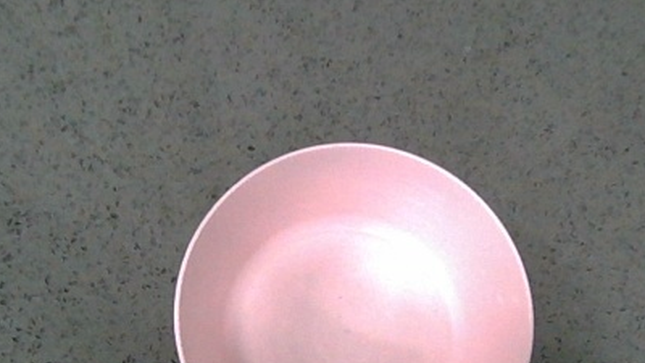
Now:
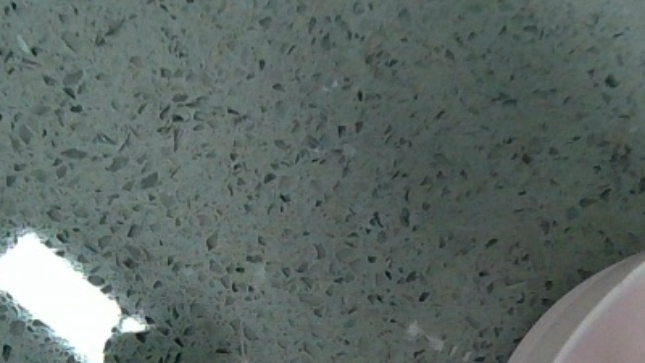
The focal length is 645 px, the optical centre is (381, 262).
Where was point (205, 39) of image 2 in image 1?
[27, 182]
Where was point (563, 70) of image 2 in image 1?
[222, 150]
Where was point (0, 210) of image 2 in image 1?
out of view
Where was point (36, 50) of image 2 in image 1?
out of view
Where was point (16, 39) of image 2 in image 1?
out of view
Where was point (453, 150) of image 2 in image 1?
[172, 202]
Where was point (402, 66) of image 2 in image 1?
[134, 170]
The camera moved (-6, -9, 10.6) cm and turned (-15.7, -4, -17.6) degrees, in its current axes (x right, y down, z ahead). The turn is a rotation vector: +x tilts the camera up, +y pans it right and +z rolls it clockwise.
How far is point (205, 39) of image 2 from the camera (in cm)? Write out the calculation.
Same point in image 1: (27, 182)
Lens distortion: small
With the camera's turn undone = (27, 182) rotated by (15.7, 4, 17.6) degrees = (123, -107)
Disparity in y = -107 - 39 = -146 px
Pixels from centre = -107 - 262 = -369 px
Depth = (focal length * move down - pixels from centre * move ahead) / disparity = (645 * (-9) - (-369) * 10.6) / (-146) = (-5805 - (-3911.4)) / (-146) = -1893.6 / (-146) = 13.0 cm
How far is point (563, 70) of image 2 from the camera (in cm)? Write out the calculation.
Same point in image 1: (222, 150)
Lens distortion: small
With the camera's turn undone = (222, 150) rotated by (15.7, 4, 17.6) degrees = (328, -82)
Disparity in x = 328 - 563 = -235 px
Pixels from centre = 328 - 381 = -53 px
Depth = (focal length * move right - pixels from centre * move ahead) / disparity = (645 * (-6) - (-53) * 10.6) / (-235) = (-3870 - (-561.8)) / (-235) = -3308.2 / (-235) = 14.1 cm
